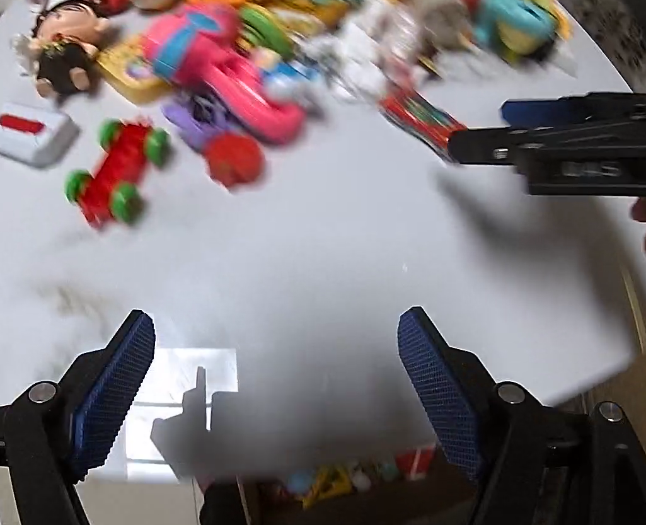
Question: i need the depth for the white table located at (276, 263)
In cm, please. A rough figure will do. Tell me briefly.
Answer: Maybe 20 cm.

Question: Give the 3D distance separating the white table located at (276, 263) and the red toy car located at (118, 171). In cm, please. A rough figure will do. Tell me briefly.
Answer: About 10 cm apart.

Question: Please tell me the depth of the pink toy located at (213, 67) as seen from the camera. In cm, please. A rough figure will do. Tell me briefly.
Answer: 20 cm or so.

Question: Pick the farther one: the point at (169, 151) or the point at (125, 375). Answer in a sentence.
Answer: The more distant is the point at (169, 151).

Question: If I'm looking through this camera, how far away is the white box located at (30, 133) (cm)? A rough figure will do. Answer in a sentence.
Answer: It's about 18 cm away.

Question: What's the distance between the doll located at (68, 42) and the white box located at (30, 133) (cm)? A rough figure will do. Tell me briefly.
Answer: Looks like 7 cm.

